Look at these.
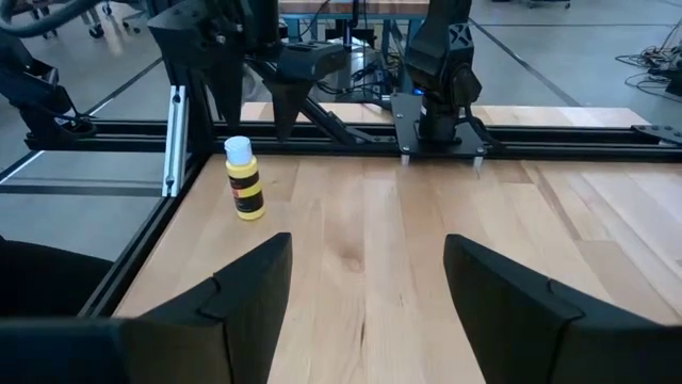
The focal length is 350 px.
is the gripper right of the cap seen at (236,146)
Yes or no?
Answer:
Yes
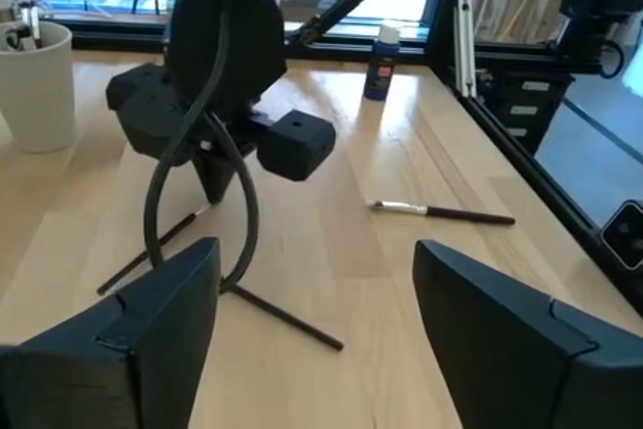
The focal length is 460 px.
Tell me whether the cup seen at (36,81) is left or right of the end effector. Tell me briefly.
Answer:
The answer is left.
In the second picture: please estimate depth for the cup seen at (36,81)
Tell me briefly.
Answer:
About 40.3cm from the camera.
